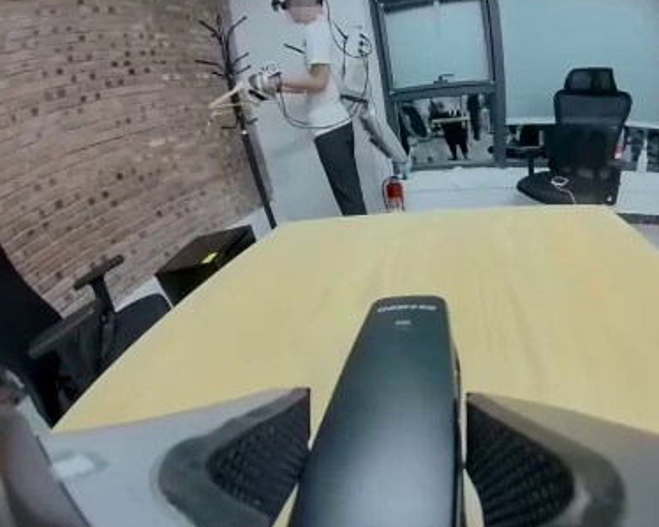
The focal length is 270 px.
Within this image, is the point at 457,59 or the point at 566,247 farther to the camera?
the point at 457,59

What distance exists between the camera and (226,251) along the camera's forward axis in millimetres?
1189

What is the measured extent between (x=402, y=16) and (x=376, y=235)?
2.162 m

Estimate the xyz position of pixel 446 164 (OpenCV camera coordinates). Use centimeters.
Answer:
(96.2, -84.4, 199.8)

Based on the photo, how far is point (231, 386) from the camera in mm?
186

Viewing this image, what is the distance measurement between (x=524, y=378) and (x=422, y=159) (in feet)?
7.514

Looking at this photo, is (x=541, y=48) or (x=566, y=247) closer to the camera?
(x=566, y=247)

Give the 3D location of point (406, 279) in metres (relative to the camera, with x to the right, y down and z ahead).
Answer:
(0.075, 0.016, 0.252)

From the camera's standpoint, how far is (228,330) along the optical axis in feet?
0.820

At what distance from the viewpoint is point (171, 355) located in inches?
9.29

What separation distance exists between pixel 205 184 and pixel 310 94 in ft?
3.278

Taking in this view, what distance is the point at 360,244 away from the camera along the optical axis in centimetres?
35.4

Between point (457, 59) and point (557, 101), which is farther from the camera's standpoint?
point (457, 59)

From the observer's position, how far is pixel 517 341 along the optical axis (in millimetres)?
149

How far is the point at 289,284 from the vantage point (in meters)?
0.300

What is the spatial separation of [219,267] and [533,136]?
2314 mm

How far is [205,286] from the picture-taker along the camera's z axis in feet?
1.142
